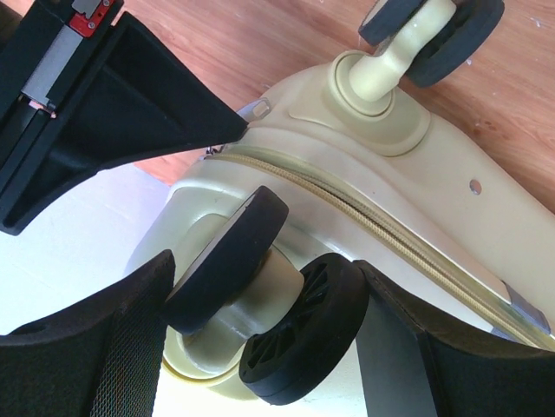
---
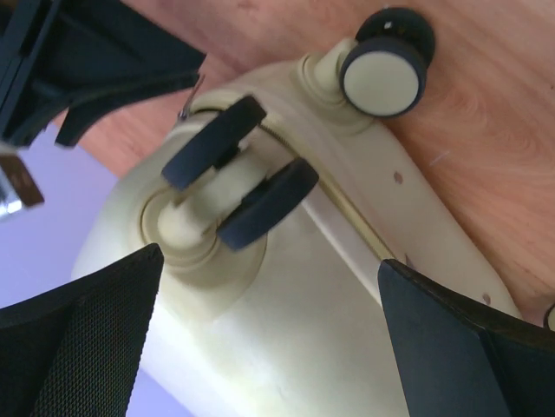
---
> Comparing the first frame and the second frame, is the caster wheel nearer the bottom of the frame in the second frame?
no
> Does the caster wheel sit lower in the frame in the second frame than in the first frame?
no
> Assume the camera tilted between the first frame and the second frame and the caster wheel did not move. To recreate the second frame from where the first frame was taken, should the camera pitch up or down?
down
